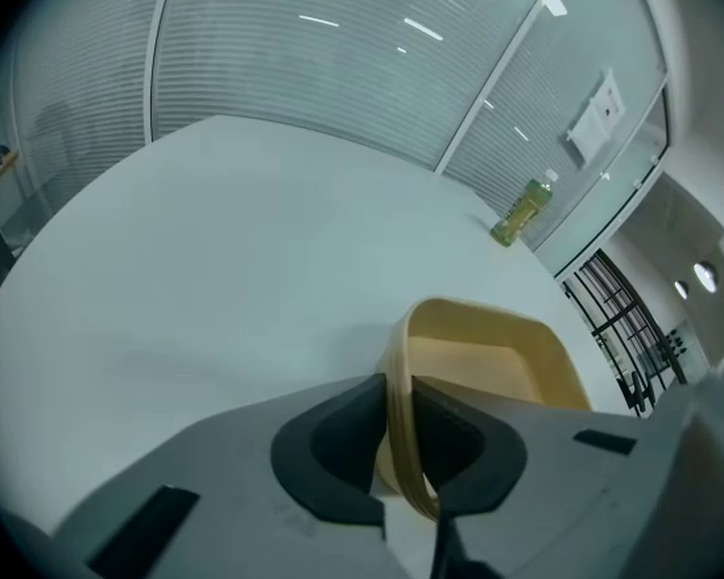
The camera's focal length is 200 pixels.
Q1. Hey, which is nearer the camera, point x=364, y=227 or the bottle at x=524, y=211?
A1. point x=364, y=227

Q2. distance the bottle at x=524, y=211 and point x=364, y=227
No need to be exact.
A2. 0.39 m

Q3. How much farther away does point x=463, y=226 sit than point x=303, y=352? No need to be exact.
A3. 0.26 m

